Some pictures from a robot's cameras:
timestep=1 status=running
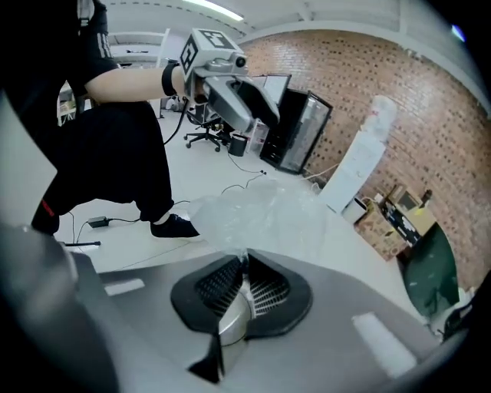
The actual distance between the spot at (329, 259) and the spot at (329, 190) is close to 29.5 in.
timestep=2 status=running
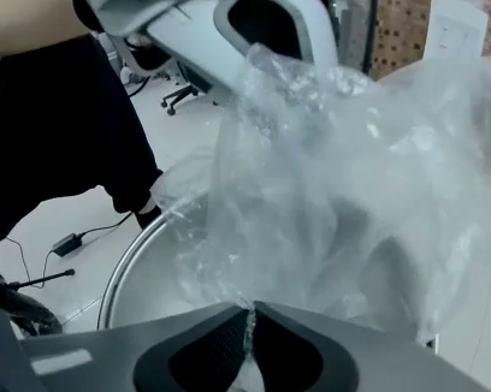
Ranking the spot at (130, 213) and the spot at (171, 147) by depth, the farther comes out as the spot at (171, 147).
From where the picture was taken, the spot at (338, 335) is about 2.3 in away.
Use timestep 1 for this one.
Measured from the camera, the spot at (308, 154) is 56.2 in away.
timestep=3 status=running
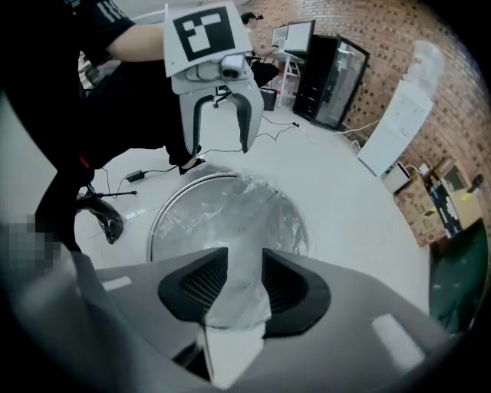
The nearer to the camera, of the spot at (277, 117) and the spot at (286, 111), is the spot at (277, 117).
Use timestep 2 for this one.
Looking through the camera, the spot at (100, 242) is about 20.8 in away.
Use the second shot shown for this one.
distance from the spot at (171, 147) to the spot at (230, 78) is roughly 38.9 in
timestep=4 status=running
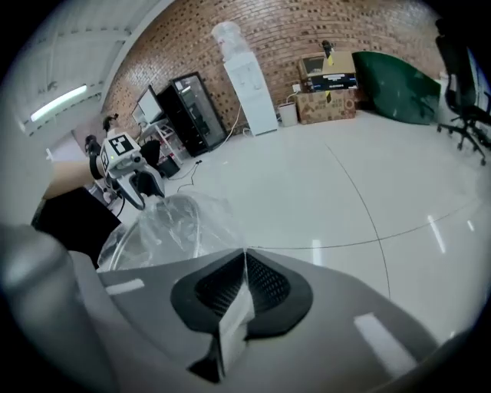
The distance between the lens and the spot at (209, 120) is 53.4 in.
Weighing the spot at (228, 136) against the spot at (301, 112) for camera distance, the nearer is the spot at (301, 112).
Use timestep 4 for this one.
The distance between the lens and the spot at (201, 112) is 49.4 in.
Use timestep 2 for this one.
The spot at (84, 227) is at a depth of 23.0 in.
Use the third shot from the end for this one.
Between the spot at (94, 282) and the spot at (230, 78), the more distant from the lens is the spot at (94, 282).
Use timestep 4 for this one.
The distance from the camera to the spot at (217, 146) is 59.1 in.
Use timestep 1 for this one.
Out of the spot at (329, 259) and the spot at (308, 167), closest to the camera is the spot at (329, 259).
